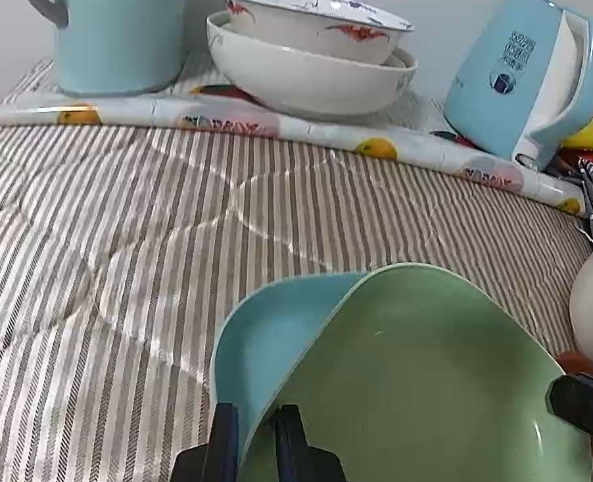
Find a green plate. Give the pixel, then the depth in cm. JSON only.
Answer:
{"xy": [419, 416], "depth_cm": 14.4}

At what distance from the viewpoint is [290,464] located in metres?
0.083

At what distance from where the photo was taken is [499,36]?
35.0cm

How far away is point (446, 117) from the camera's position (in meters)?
0.442

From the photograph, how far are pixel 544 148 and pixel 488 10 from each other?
19.8 cm

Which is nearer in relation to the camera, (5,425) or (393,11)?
(5,425)

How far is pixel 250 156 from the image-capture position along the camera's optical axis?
0.307m

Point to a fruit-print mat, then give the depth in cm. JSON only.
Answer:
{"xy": [261, 127], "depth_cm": 31.2}

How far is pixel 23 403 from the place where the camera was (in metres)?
0.146

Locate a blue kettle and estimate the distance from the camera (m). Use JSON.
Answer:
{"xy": [531, 74], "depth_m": 0.338}

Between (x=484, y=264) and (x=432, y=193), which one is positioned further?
(x=432, y=193)

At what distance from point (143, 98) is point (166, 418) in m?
0.249

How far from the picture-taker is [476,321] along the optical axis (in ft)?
0.522

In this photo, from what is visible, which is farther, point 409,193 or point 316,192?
point 409,193

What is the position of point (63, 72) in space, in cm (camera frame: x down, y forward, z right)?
(-16.7, 30.8, -20.6)

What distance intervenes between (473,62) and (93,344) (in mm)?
444

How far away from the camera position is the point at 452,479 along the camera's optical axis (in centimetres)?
13.3

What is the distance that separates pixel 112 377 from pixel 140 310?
4.1 centimetres

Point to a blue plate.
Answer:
(268, 344)

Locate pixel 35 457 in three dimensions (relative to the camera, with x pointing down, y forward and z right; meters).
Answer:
(0.092, 0.132, -0.115)

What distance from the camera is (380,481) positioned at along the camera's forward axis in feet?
0.416
